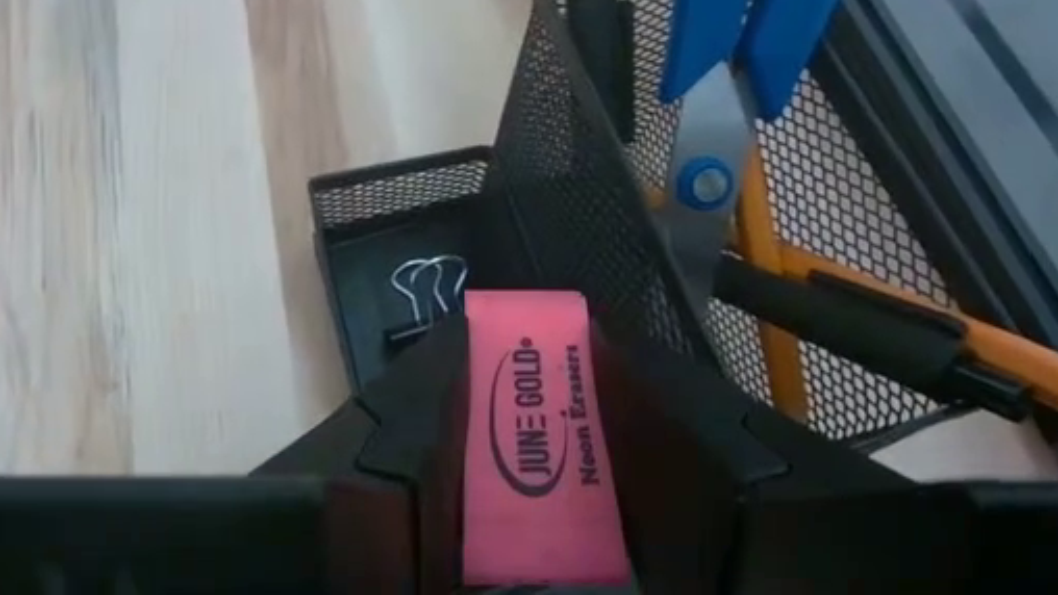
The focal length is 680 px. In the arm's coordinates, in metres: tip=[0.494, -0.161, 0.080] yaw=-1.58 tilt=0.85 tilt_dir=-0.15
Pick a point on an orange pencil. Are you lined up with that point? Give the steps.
Orange pencil: at (1027, 377)
Where the gripper would land if lowered straight down: (531, 338)
Error right in the picture ≈ 0.073 m
Error up in the picture ≈ -0.007 m
Picture right, in the arm's axes = (cos(yaw), sin(yaw)) = (cos(-1.58), sin(-1.58)) = (-0.009, -1.000)
Picture up, in the arm's axes = (-sin(yaw), cos(yaw)) = (1.000, -0.009)
Move = error right × picture right + error up × picture up = 0.073 × (-0.009, -1.000) + (-0.007) × (1.000, -0.009) = (-0.008, -0.073) m
New position = tip + move = (0.494, -0.161) + (-0.008, -0.073) = (0.486, -0.234) m
Length of the move = √((-0.008)² + (-0.073)²) = 0.073 m
Lined up (within 0.02 m)? 0.073 ≥ 0.02, so no
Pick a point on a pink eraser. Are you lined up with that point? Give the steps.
Pink eraser: at (525, 440)
Where the gripper would land if lowered straight down: (531, 338)
Error right in the picture ≈ -0.004 m
Error up in the picture ≈ -0.018 m
Picture right, in the arm's axes = (cos(yaw), sin(yaw)) = (cos(-1.58), sin(-1.58)) = (-0.009, -1.000)
Picture up, in the arm's axes = (-sin(yaw), cos(yaw)) = (1.000, -0.009)
Move = error right × picture right + error up × picture up = -0.004 × (-0.009, -1.000) + (-0.018) × (1.000, -0.009) = (-0.018, 0.004) m
New position = tip + move = (0.494, -0.161) + (-0.018, 0.004) = (0.476, -0.157) m
Length of the move = √((-0.018)² + 0.004²) = 0.018 m
Lined up (within 0.02 m)? 0.018 < 0.02, so yes
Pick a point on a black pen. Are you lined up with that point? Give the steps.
Black pen: at (871, 335)
Where the gripper would land if lowered straight down: (531, 338)
Error right in the picture ≈ 0.060 m
Error up in the picture ≈ 0.004 m
Picture right, in the arm's axes = (cos(yaw), sin(yaw)) = (cos(-1.58), sin(-1.58)) = (-0.009, -1.000)
Picture up, in the arm's axes = (-sin(yaw), cos(yaw)) = (1.000, -0.009)
Move = error right × picture right + error up × picture up = 0.060 × (-0.009, -1.000) + 0.004 × (1.000, -0.009) = (0.003, -0.060) m
New position = tip + move = (0.494, -0.161) + (0.003, -0.060) = (0.497, -0.221) m
Length of the move = √(0.003² + (-0.060)²) = 0.060 m
Lined up (within 0.02 m)? 0.060 ≥ 0.02, so no
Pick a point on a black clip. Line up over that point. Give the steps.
Black clip: at (423, 288)
Where the gripper would land if lowered straight down: (531, 338)
Error right in the picture ≈ -0.009 m
Error up in the picture ≈ 0.044 m
Picture right, in the arm's axes = (cos(yaw), sin(yaw)) = (cos(-1.58), sin(-1.58)) = (-0.009, -1.000)
Picture up, in the arm's axes = (-sin(yaw), cos(yaw)) = (1.000, -0.009)
Move = error right × picture right + error up × picture up = -0.009 × (-0.009, -1.000) + 0.044 × (1.000, -0.009) = (0.044, 0.009) m
New position = tip + move = (0.494, -0.161) + (0.044, 0.009) = (0.538, -0.152) m
Length of the move = √(0.044² + 0.009²) = 0.045 m
Lined up before moving (within 0.02 m)? 0.045 ≥ 0.02, so no
